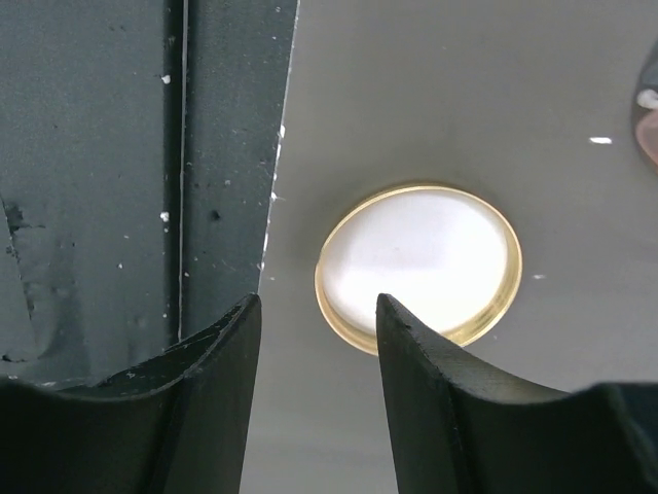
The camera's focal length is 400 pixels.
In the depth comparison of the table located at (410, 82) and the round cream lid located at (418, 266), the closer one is the table.
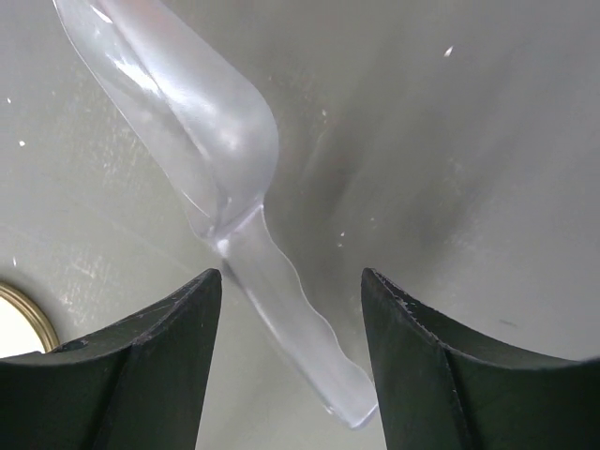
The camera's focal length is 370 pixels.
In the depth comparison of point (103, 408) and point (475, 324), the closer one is point (103, 408).
